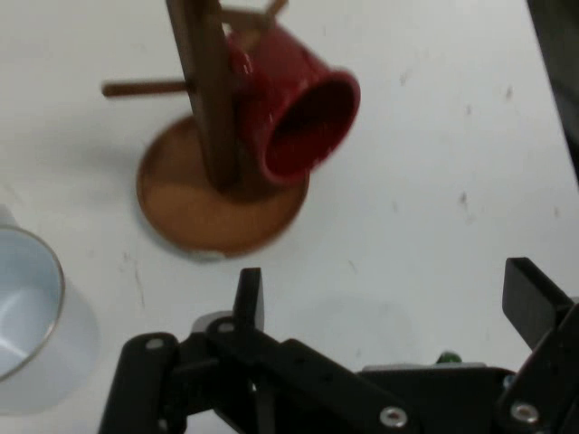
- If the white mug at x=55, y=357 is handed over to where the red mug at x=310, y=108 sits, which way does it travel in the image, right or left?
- Right
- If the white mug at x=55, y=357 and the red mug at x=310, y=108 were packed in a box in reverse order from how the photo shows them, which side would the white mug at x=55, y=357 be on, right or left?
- Right
